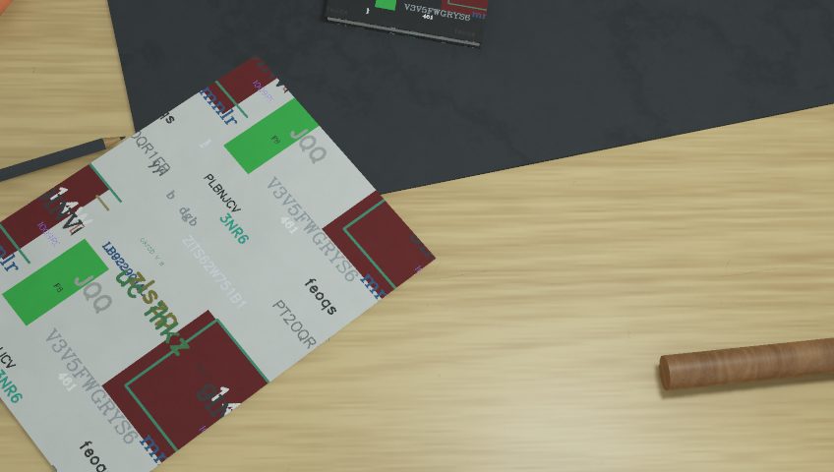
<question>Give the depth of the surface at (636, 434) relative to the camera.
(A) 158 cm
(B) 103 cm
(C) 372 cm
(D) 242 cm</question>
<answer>B</answer>
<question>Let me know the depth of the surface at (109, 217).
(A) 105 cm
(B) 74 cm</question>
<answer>A</answer>
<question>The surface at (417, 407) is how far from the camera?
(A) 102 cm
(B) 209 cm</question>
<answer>A</answer>
